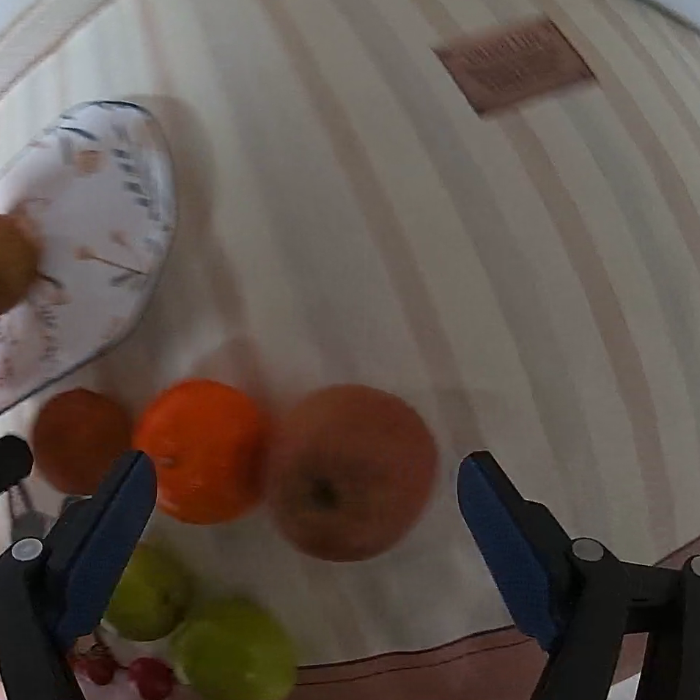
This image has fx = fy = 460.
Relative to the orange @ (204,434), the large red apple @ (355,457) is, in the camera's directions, 54 mm to the right, 0 mm down and 31 mm back.
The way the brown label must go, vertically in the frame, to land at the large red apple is down.
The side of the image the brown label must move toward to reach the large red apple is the left.
